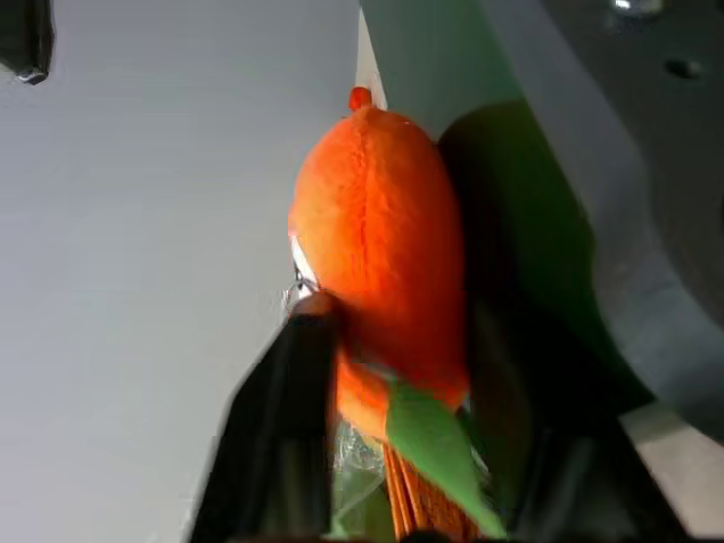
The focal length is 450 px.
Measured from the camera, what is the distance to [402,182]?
88 mm

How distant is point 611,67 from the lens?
0.060 meters

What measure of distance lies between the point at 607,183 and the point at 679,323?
0.018m

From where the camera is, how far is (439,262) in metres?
0.089

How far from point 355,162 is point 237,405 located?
0.167 ft

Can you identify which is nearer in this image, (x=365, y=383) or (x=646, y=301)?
(x=646, y=301)

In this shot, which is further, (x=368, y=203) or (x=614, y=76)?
(x=368, y=203)

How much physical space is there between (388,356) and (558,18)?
0.212ft

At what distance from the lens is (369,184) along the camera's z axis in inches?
3.45

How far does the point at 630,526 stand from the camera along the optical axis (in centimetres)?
6.5

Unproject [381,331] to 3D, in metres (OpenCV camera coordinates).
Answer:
(0.004, 0.012, 0.088)

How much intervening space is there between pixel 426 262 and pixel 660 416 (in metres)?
0.045

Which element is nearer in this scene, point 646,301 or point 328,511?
point 646,301

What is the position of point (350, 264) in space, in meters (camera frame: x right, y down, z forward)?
(-0.002, -0.001, 0.087)

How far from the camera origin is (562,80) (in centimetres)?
6.3

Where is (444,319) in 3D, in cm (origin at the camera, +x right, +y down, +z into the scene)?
(1.7, 1.0, 9.0)

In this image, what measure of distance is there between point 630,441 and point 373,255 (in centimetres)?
5.3

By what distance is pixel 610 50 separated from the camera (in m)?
0.063

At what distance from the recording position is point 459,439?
0.088m

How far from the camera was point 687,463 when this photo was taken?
68 mm
